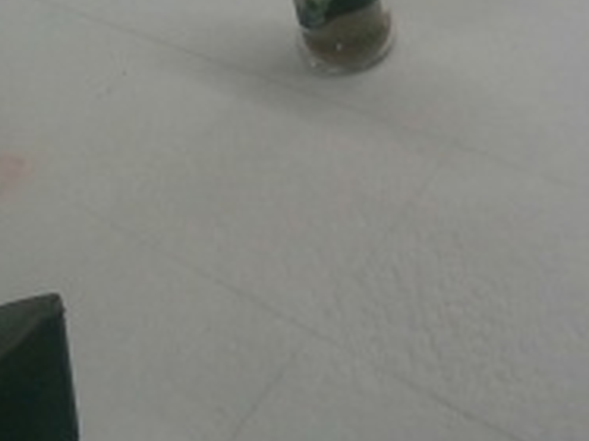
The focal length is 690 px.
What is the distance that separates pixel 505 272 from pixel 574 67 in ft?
0.339

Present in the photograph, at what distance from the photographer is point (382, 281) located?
22.2cm

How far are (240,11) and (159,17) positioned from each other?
4.1 centimetres

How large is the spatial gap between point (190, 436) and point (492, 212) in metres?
0.123

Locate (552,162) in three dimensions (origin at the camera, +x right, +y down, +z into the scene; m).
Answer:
(0.092, -0.021, 0.240)

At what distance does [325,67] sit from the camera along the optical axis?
0.290 metres

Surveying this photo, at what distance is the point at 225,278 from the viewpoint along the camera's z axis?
23.5 centimetres

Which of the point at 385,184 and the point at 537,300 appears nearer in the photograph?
the point at 537,300

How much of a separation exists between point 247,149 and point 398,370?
4.47 inches

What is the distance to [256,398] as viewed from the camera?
20.5 cm

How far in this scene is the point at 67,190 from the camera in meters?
0.278

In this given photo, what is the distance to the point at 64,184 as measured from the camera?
28.1cm

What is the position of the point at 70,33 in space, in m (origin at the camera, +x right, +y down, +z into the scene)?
(-0.108, -0.090, 0.350)

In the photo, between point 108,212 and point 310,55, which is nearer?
point 108,212

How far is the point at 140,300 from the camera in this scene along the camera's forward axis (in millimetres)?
237

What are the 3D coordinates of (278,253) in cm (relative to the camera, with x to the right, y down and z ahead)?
(-0.5, 1.2, 23.8)

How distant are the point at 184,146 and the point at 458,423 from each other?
6.18 inches

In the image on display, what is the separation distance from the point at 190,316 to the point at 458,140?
0.117 m

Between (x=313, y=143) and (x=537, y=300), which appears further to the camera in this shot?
(x=313, y=143)

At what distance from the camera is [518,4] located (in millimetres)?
299

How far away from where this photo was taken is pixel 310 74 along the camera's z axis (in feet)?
0.970

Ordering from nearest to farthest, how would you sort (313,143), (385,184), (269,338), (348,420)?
1. (348,420)
2. (269,338)
3. (385,184)
4. (313,143)

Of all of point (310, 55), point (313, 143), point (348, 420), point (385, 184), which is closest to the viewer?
point (348, 420)
